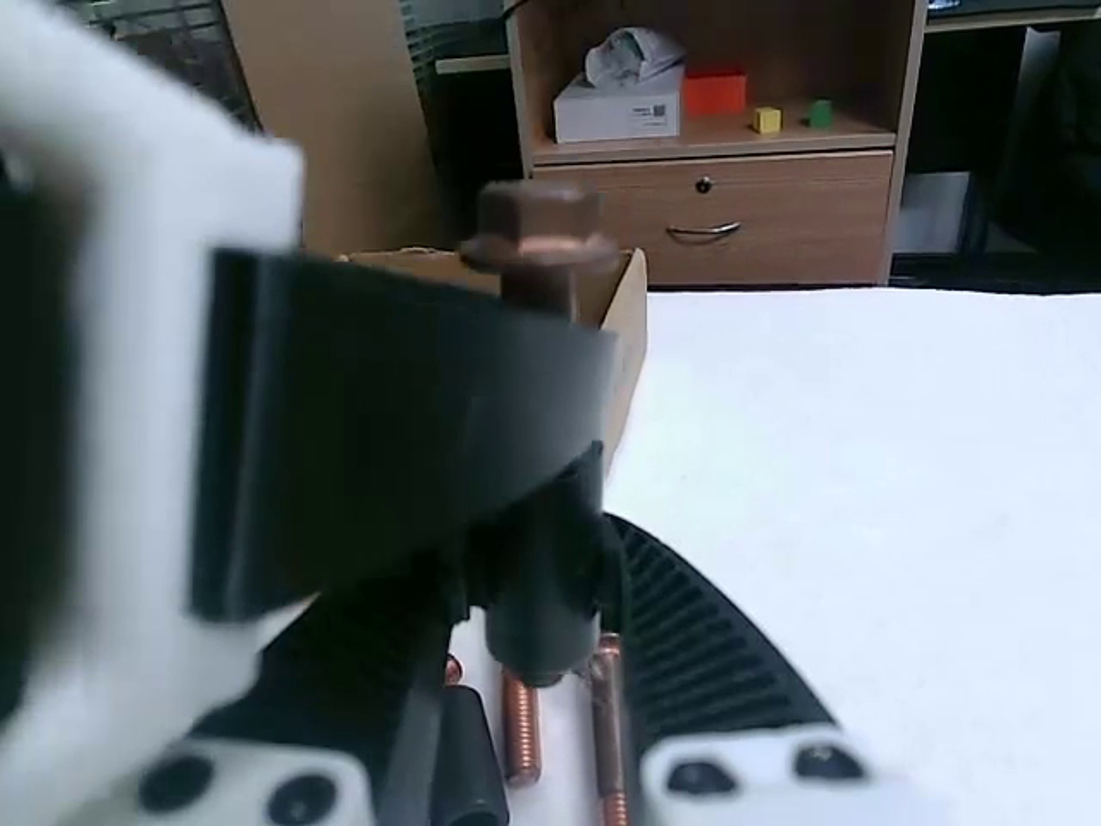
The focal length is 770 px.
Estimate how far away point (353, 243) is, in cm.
131.2
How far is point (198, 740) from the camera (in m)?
0.077
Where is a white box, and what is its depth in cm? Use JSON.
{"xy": [644, 110], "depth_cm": 112.0}
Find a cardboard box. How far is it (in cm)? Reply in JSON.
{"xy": [621, 310], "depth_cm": 30.7}
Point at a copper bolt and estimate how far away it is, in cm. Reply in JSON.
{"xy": [525, 747], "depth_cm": 19.7}
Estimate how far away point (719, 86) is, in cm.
121.0
